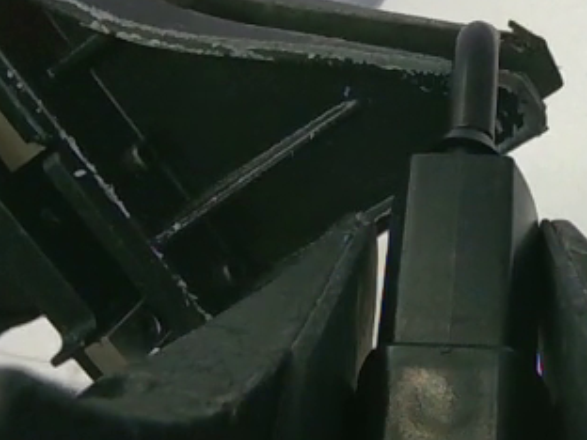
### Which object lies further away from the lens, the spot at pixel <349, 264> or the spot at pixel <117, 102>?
the spot at pixel <117, 102>

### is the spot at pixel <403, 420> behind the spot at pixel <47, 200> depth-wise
no

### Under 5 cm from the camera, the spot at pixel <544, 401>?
no

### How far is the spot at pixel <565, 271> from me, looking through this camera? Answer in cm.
10.9 cm

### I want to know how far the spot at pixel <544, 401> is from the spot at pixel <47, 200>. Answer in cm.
11.0 cm

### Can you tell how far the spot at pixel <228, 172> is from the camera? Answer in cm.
17.5 cm

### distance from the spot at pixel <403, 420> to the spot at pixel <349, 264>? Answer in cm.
2.4 cm

